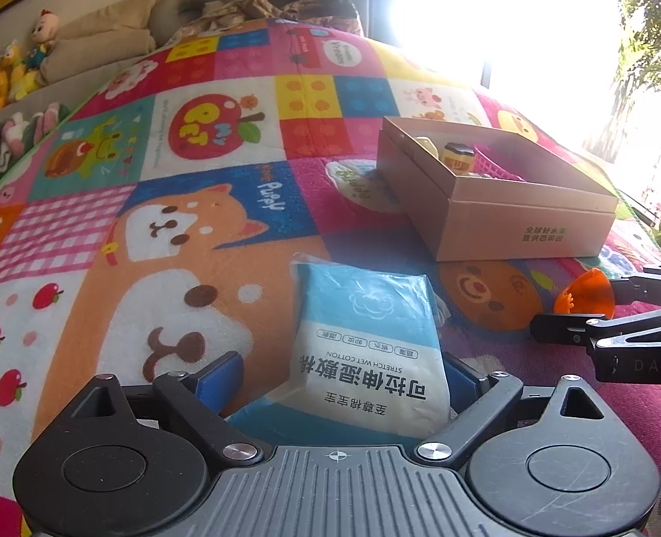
**Question:** At what distance from the camera does the box at (498, 213) appear? No need to be exact.
**Answer:** I'd say 0.22 m.

**Question:** Which is at less depth: the point at (169, 308) or the colourful cartoon play mat at (180, 230)?
**Answer:** The nearer one is the point at (169, 308).

**Question:** Say whether the point at (584, 390) is located less than 0.03 m from the camera that shot this. True or false?
**Answer:** False

**Question:** Checking: how far is the point at (174, 401) from my camera right now? No need to be exact.
**Answer:** The point at (174, 401) sits about 0.08 m away.

**Question:** Which one is less deep in the scene, the point at (582, 72) or the point at (595, 295)?
**Answer:** That would be the point at (595, 295).

